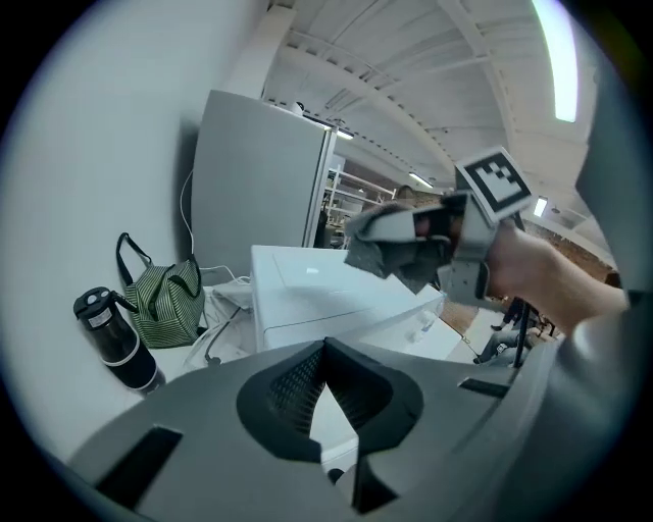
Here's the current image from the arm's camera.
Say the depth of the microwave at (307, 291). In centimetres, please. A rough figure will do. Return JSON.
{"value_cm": 24}

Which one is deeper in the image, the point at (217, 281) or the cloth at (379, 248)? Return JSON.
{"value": "point at (217, 281)"}

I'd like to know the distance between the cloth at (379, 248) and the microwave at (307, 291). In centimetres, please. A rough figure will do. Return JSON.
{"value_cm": 13}

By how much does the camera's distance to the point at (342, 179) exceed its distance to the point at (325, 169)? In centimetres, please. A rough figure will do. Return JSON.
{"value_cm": 287}

